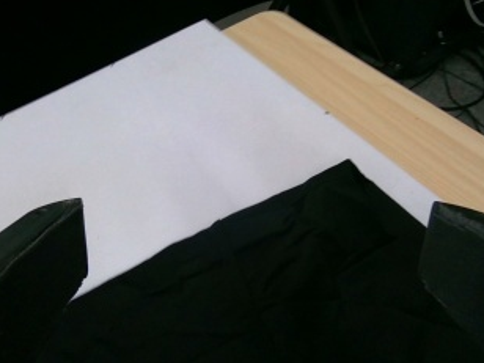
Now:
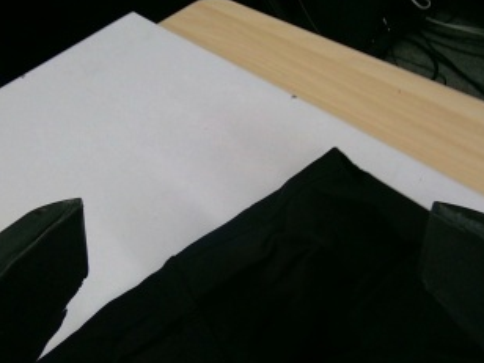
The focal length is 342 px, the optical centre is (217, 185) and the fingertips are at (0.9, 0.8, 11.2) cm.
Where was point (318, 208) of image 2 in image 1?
[328, 201]
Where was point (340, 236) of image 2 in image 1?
[340, 223]
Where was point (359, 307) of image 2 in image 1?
[345, 272]
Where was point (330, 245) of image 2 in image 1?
[332, 228]
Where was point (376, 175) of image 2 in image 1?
[378, 184]
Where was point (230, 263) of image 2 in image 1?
[260, 229]
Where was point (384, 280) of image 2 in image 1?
[367, 258]
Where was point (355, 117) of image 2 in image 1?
[375, 135]
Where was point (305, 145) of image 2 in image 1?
[328, 152]
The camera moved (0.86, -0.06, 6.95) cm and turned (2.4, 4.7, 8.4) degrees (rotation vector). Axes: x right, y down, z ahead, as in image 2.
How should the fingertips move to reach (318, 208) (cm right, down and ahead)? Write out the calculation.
In image 1: (328, 201)
Lens distortion: small
With the camera's turn undone = (328, 201) rotated by (-2.4, -4.7, -8.4) degrees = (300, 201)
Shift in x = 300 - 318 = -18 px
Pixels from centre = 300 - 217 = 83 px
Depth = (focal length * move right - pixels from centre * move ahead) / shift = (342 * 0.86 - 83 * 6.95) / (-18) = (294.12 - 576.85) / (-18) = -282.73 / (-18) = 15.7 cm
Right of the camera = (x - centre x) * depth / focal length = (318 - 217) * 15.7 / 342 = 4.6 cm
Down from the camera = (y - centre y) * depth / focal length = (208 - 185) * 15.7 / 342 = 1.1 cm
From the fingertips = (right, down, depth) - fingertips = (4.6, 1.1, 15.7) - (0.9, 0.8, 11.2) = (3.7, 0.3, 4.5) cm
If I closed now, would that point be between the fingertips? no
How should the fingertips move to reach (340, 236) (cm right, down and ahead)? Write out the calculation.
In image 1: (340, 223)
Lens distortion: small
With the camera's turn undone = (340, 223) rotated by (-2.4, -4.7, -8.4) degrees = (315, 220)
Shift in x = 315 - 340 = -25 px
Pixels from centre = 315 - 217 = 98 px
Depth = (focal length * move right - pixels from centre * move ahead) / shift = (342 * 0.86 - 98 * 6.95) / (-25) = (294.12 - 681.1) / (-25) = -386.98 / (-25) = 15.5 cm
Right of the camera = (x - centre x) * depth / focal length = (340 - 217) * 15.5 / 342 = 5.6 cm
Down from the camera = (y - centre y) * depth / focal length = (236 - 185) * 15.5 / 342 = 2.3 cm
From the fingertips = (right, down, depth) - fingertips = (5.6, 2.3, 15.5) - (0.9, 0.8, 11.2) = (4.7, 1.5, 4.3) cm
If I closed now, would that point be between the fingertips? no
